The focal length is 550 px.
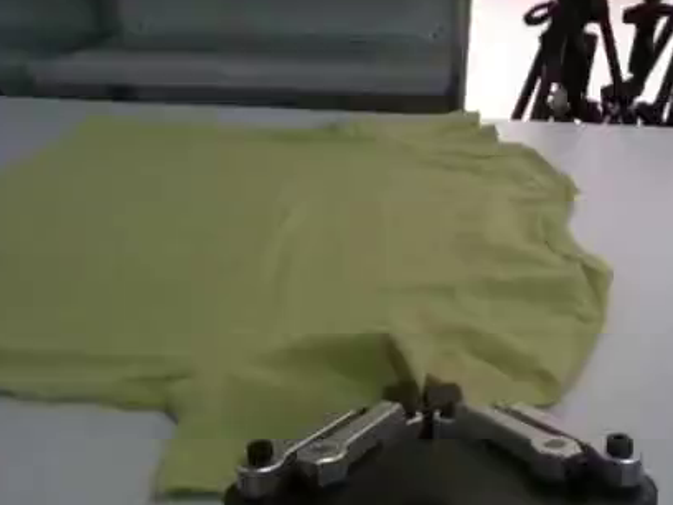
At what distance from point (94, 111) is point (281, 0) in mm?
874

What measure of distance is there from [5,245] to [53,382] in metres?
0.173

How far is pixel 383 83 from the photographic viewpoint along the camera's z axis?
1.111 metres

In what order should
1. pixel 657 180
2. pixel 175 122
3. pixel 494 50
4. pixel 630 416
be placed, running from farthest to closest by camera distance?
pixel 494 50, pixel 175 122, pixel 657 180, pixel 630 416

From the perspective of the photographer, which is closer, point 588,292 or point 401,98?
point 588,292

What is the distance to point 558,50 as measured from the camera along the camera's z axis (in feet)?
3.664

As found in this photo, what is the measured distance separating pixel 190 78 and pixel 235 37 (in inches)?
12.44

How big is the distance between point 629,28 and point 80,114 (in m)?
1.067

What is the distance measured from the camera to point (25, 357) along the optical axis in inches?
12.11

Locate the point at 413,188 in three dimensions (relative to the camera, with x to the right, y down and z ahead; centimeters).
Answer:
(6.7, -5.4, 46.9)

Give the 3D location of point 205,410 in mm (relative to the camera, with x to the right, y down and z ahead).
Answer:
(-60, 74, 262)

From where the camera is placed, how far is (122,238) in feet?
1.370

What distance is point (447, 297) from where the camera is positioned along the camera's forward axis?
1.072ft

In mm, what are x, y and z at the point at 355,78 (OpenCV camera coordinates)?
(42, -351, 1128)

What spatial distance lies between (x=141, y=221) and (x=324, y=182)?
151mm

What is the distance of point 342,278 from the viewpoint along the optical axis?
35.7 centimetres

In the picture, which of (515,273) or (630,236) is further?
(630,236)

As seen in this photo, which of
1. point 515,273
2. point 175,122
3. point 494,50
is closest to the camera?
point 515,273

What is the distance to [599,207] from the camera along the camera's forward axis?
423mm

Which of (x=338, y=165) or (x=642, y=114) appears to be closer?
(x=338, y=165)

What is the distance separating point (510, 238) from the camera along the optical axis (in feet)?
1.259

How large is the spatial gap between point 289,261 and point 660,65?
1.149 m

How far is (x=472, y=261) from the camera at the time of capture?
0.361 meters
